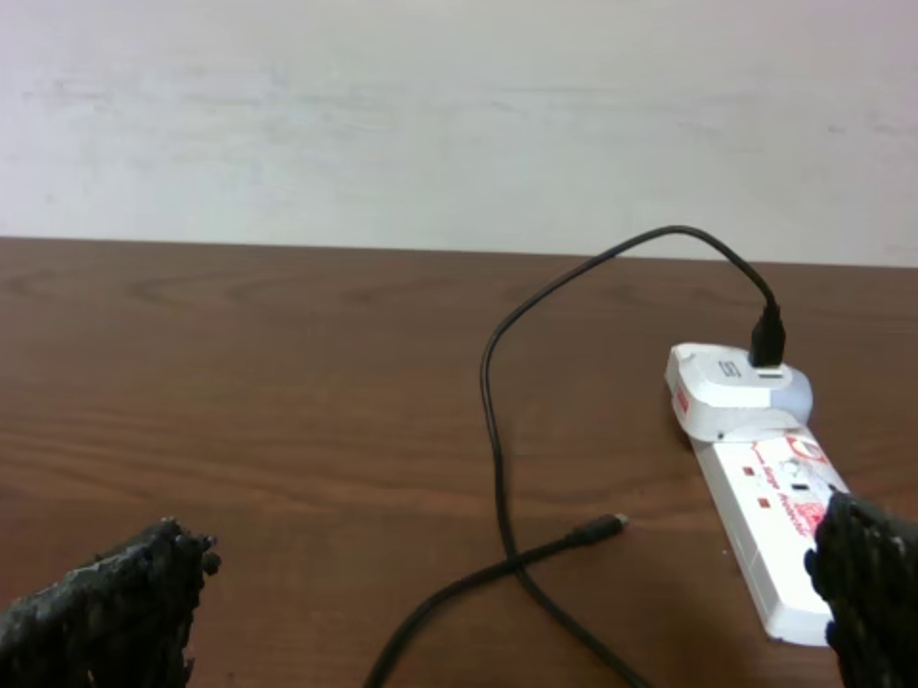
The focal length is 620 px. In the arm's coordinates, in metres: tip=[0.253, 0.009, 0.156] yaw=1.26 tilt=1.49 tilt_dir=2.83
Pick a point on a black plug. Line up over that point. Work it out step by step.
Black plug: pixel (769, 327)
Going straight down, the gripper lands: below the image
Error right in the image ≈ 0.154 m
Error up in the image ≈ 0.230 m
Image right, in the arm's axes = (cos(yaw), sin(yaw)) = (cos(1.26), sin(1.26)) = (0.306, 0.952)
Image up, in the arm's axes = (-sin(yaw), cos(yaw)) = (-0.952, 0.306)
Move = error right × image right + error up × image up = 0.154 × (0.306, 0.952) + 0.230 × (-0.952, 0.306) = (-0.172, 0.217) m
New position = tip + move = (0.253, 0.009) + (-0.172, 0.217) = (0.081, 0.226) m
Distance to move = √((-0.172)² + 0.217²) = 0.277 m
Lined up to begin with (within 0.02 m)? 0.277 ≥ 0.02, so no
